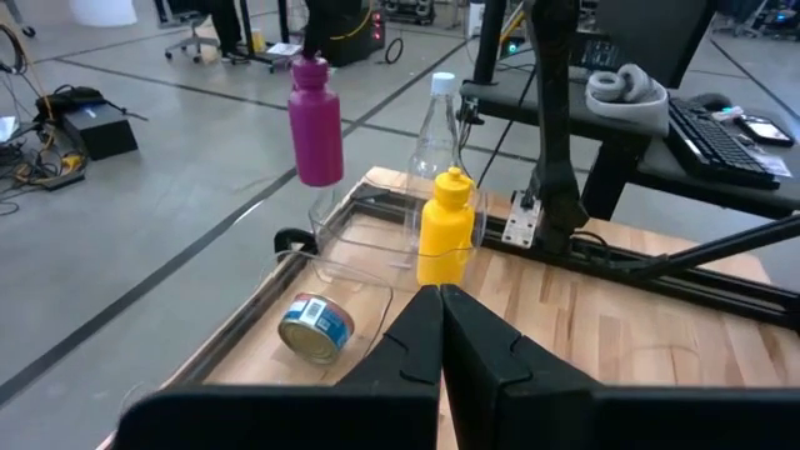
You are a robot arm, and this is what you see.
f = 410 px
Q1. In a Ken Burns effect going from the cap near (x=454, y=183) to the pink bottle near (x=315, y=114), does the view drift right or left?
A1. left

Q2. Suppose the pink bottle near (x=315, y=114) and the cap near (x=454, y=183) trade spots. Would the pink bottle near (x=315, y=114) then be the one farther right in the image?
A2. yes

